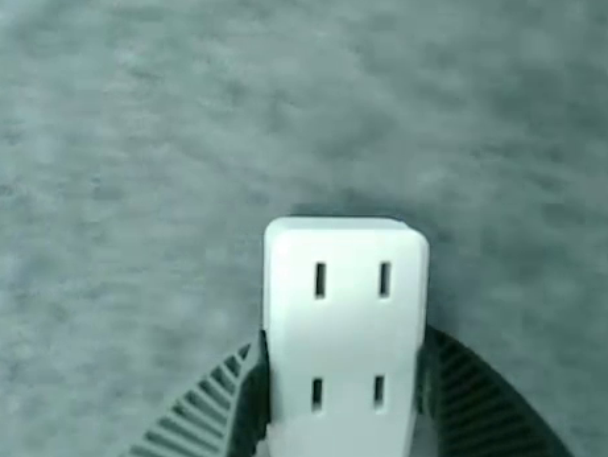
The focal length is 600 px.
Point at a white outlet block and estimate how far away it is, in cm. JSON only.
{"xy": [344, 325], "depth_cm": 11.4}
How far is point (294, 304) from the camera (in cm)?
11.3
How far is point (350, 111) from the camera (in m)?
0.146
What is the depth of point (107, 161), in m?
0.140
